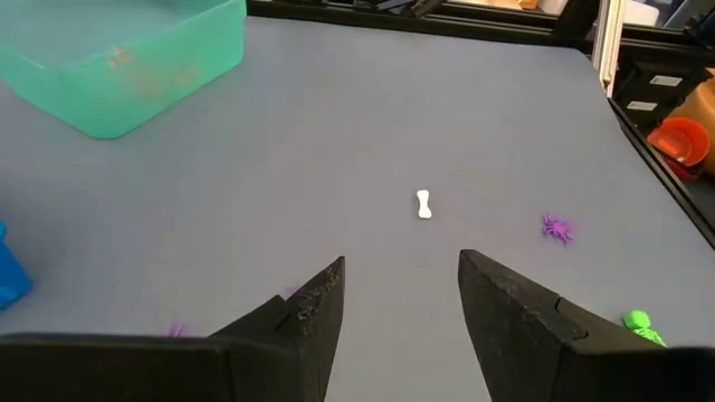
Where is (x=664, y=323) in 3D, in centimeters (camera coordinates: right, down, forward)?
(20.9, 8.2, 24.6)

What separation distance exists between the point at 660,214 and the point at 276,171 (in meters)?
0.333

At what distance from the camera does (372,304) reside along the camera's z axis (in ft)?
0.742

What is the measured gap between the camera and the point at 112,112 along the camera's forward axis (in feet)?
0.870

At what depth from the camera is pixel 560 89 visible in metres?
0.421

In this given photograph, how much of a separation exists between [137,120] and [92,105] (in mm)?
40

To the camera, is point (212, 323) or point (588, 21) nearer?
point (212, 323)

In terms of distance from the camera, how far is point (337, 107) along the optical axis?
343mm

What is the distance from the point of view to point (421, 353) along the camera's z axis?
0.211 metres

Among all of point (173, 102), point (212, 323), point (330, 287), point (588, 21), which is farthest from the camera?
point (588, 21)

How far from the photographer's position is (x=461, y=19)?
463mm

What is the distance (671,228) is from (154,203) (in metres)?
0.414

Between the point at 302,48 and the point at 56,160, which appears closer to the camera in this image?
the point at 56,160

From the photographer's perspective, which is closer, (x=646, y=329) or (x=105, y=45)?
(x=646, y=329)

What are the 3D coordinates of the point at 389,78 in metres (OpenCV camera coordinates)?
(0.031, -0.135, 0.386)

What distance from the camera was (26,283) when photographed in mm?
196

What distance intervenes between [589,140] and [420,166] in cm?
19.6

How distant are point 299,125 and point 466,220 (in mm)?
164

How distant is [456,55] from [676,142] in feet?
2.391

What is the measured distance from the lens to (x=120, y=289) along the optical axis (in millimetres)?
210

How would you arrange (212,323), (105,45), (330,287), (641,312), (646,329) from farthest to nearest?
(105,45) > (641,312) > (646,329) > (212,323) > (330,287)

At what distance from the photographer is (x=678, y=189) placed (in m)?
0.343

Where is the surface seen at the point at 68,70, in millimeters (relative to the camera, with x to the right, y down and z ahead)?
(-185, -85, 227)
